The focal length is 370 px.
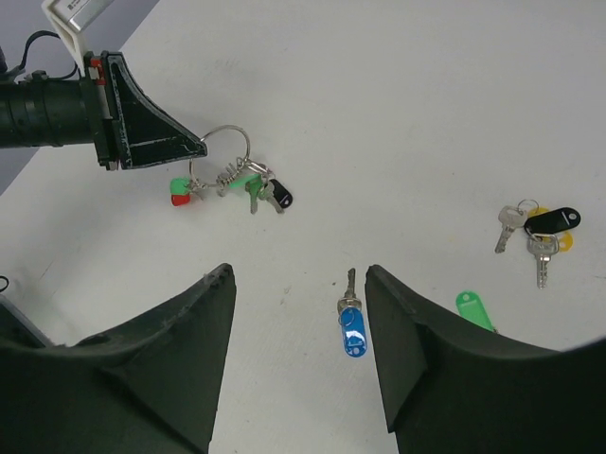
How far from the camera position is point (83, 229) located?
536mm

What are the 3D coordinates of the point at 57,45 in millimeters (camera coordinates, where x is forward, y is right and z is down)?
(660, -447, -333)

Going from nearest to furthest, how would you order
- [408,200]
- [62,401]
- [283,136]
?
[62,401] < [408,200] < [283,136]

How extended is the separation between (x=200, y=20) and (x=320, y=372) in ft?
2.090

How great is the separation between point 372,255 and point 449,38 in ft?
1.051

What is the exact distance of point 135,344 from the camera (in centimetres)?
7.0

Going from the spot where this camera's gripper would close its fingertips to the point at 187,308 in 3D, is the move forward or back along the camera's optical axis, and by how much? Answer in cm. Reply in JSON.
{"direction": "back", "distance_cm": 5.4}

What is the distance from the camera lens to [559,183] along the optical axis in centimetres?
37.3

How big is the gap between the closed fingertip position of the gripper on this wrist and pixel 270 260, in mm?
283

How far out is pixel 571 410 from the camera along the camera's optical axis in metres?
0.041

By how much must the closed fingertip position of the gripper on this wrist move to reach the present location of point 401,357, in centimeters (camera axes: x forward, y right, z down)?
(-5.3, 2.7, 1.6)

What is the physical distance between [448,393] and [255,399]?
0.347 m

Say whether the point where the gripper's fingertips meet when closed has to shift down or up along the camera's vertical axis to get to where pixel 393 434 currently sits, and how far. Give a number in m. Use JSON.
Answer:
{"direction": "down", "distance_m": 0.042}

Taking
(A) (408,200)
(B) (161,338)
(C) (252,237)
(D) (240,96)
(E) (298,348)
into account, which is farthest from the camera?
(D) (240,96)

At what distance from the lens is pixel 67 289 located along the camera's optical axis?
49.9cm

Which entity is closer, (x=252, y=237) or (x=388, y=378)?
(x=388, y=378)

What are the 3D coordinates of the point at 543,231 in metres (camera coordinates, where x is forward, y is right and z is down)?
(0.350, 0.230, 0.001)

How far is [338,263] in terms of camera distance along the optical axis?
1.328ft

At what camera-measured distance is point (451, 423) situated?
67 millimetres

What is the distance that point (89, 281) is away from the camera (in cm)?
49.4

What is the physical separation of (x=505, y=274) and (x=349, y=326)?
15.8 cm

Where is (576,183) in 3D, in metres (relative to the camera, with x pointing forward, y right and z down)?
(0.368, 0.274, -0.047)

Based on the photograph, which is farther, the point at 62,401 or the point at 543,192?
the point at 543,192

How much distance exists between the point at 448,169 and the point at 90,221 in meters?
0.497

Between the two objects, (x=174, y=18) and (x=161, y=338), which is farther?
(x=174, y=18)

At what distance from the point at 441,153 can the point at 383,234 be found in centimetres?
11.9

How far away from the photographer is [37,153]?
64.4 centimetres
